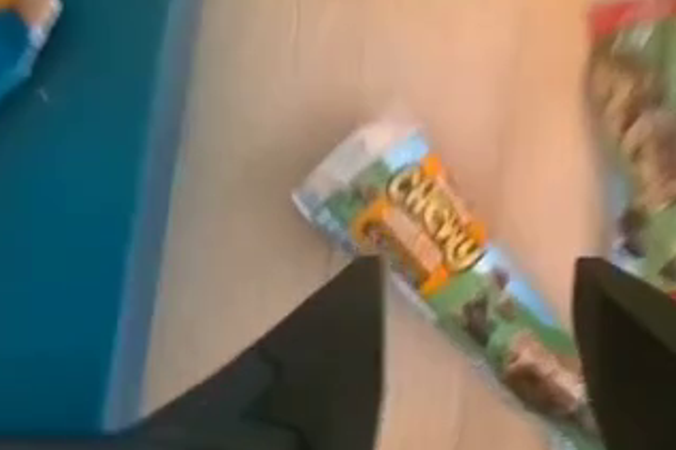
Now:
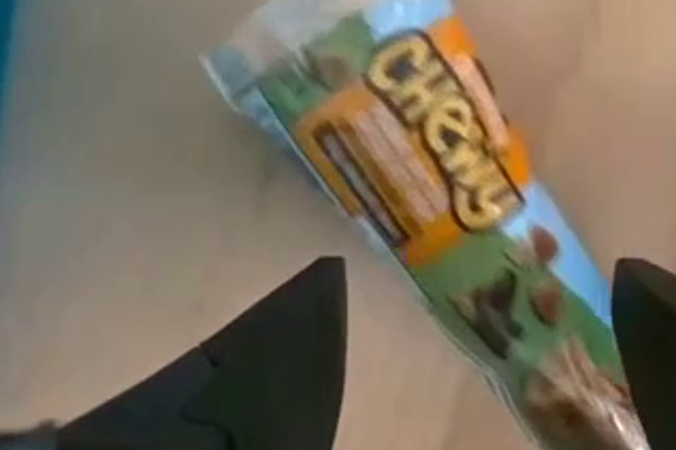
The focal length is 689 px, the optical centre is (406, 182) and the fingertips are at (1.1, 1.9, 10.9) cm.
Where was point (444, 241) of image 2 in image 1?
[441, 281]
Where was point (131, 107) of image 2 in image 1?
[246, 230]
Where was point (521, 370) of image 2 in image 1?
[498, 351]
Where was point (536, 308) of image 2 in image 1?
[501, 312]
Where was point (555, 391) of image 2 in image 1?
[520, 359]
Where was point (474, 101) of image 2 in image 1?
[449, 198]
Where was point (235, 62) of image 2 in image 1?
[311, 194]
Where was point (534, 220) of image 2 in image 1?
[492, 262]
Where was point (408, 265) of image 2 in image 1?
[423, 298]
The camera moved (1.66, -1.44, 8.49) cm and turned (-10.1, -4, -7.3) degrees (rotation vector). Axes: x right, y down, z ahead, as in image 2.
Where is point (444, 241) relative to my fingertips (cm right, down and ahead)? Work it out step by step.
In image 1: (441, 281)
Lens distortion: small
Without the rotation = (441, 281) rotated by (10.1, 4, 7.3) degrees = (484, 166)
Shift in y = 166 - 241 = -75 px
Pixels from centre = 166 - 182 = -16 px
Depth = (focal length · move down - pixels from centre · move ahead) / shift = (689 · (-1.44) - (-16) · 8.49) / (-75) = (-992.16 - (-135.84)) / (-75) = -856.32 / (-75) = 11.4 cm
Right of the camera = (x - centre x) · depth / focal length = (444 - 406) · 11.4 / 689 = 0.6 cm
Down from the camera = (y - centre y) · depth / focal length = (241 - 182) · 11.4 / 689 = 1.0 cm
Offset = (right, down, depth) - fingertips = (0.6, 1.0, 11.4) - (1.1, 1.9, 10.9) = (-0.5, -0.9, 0.5) cm
Between the fingers? maybe
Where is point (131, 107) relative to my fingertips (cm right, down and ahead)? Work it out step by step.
In image 1: (246, 230)
Lens distortion: small
Without the rotation = (246, 230) rotated by (10.1, 4, 7.3) degrees = (298, 91)
Shift in x = 298 - 131 = 167 px
Pixels from centre = 298 - 406 = -108 px
Depth = (focal length · move right - pixels from centre · move ahead) / shift = (689 · 1.66 - (-108) · 8.49) / 167 = (1143.74 - (-916.92)) / 167 = 2060.66 / 167 = 12.3 cm
Right of the camera = (x - centre x) · depth / focal length = (131 - 406) · 12.3 / 689 = -4.9 cm
Down from the camera = (y - centre y) · depth / focal length = (107 - 182) · 12.3 / 689 = -1.3 cm
Offset = (right, down, depth) - fingertips = (-4.9, -1.3, 12.3) - (1.1, 1.9, 10.9) = (-6.0, -3.2, 1.4) cm
Between the fingers? no
